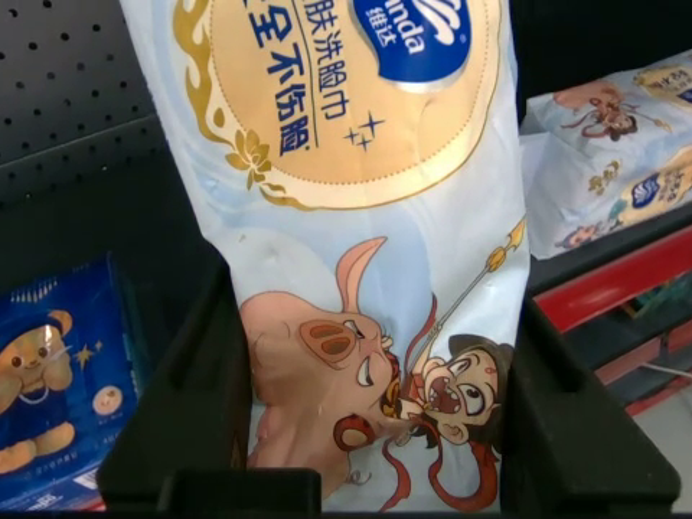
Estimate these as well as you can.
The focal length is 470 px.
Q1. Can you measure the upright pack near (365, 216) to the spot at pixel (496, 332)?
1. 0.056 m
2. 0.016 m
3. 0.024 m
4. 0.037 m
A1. 4.

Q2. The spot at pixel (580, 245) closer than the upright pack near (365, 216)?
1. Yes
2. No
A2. 2.

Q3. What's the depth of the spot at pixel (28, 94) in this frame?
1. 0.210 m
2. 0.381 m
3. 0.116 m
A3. 2.

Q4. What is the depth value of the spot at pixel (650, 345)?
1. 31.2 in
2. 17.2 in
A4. 1.

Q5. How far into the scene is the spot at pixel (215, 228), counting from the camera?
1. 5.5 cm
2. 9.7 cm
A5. 2.

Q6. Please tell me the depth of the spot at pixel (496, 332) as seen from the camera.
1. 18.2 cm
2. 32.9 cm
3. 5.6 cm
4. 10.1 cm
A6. 4.

